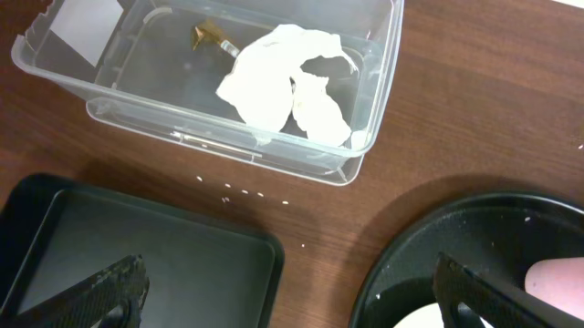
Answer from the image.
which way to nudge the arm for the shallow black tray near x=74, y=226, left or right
left
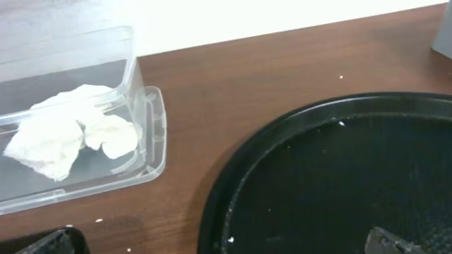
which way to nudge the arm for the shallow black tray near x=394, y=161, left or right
right
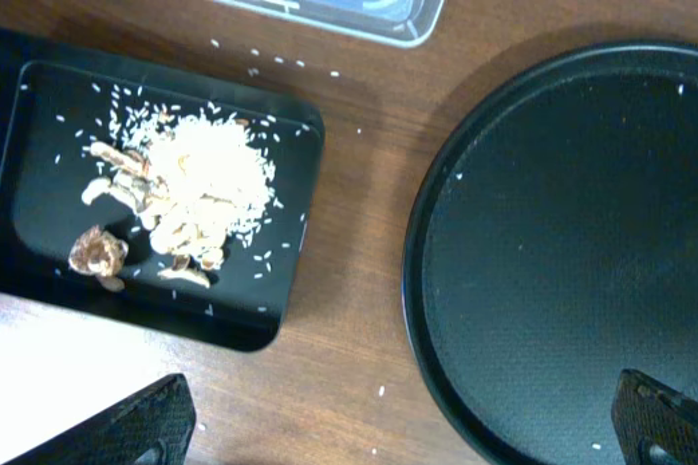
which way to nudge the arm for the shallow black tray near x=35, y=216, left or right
left
